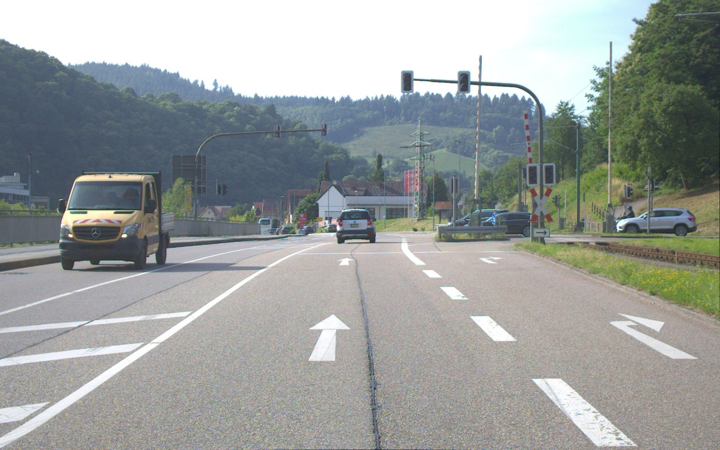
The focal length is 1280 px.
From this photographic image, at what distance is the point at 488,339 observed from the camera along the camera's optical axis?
45.4 ft

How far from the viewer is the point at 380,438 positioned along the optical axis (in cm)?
820

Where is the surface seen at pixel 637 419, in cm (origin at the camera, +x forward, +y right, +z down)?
(880, 192, 136)

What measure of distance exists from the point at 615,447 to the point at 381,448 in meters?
1.43

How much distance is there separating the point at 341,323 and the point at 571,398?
6.13 m

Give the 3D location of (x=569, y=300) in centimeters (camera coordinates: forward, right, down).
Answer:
(1894, 312, 118)

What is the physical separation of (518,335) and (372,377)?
3649mm

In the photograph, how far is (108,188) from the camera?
33616 millimetres

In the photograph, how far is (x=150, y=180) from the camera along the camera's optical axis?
31879mm

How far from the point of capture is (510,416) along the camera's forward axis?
9.01 m

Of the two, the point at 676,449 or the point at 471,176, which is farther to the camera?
the point at 471,176

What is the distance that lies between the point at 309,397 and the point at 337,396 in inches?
8.6

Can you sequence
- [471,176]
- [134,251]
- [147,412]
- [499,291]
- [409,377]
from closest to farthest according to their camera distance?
[147,412] → [409,377] → [499,291] → [134,251] → [471,176]

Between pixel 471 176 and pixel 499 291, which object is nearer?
pixel 499 291

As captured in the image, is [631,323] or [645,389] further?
[631,323]

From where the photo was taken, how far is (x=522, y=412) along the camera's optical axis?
908 cm

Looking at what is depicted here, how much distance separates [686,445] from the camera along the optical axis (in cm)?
785

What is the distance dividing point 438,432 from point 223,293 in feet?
41.9

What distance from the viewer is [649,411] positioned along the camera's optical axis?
911 cm

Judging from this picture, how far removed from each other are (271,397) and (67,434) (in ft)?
6.57

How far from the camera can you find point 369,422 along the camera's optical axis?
8.81 metres

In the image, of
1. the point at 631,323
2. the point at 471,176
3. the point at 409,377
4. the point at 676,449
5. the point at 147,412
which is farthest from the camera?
the point at 471,176

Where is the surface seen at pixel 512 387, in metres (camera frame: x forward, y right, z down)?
(10.35, 1.25, 1.34)
